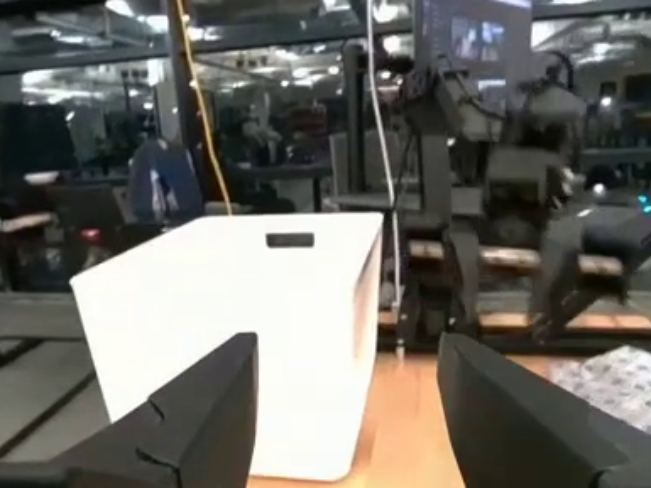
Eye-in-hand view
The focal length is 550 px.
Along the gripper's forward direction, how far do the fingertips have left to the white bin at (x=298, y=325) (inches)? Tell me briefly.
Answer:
13.7 in ahead.
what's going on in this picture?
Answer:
a gripper's two dark fingers point toward a white bin on a wooden table, with robot equipment and a dim, cluttered workspace behind it.
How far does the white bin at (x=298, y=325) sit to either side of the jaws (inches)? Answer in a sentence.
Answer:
I'd say 0.3 in to the left.
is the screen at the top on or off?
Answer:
it's on
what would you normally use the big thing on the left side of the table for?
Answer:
it's a bin for holding or storing things.
